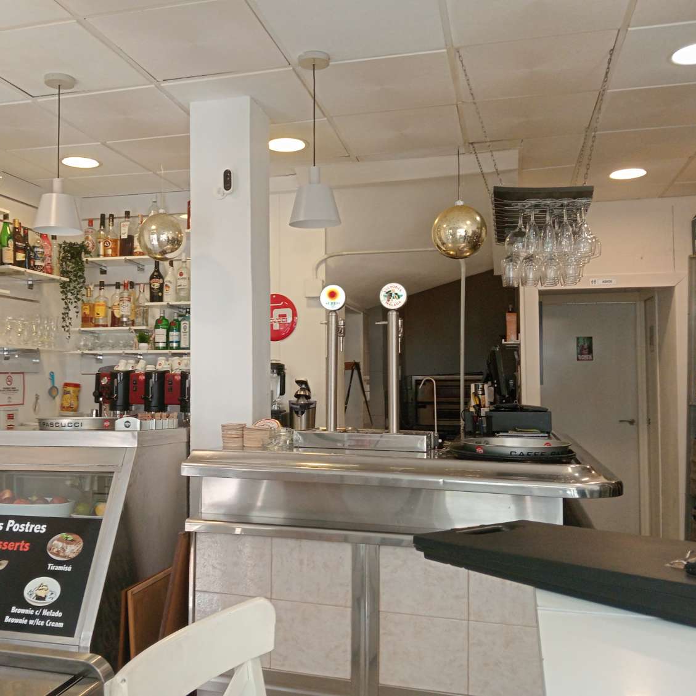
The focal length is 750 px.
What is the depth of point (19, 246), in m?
4.344
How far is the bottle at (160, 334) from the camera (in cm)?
477.5
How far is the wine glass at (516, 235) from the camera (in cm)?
296.5
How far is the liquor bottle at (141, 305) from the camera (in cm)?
480.6
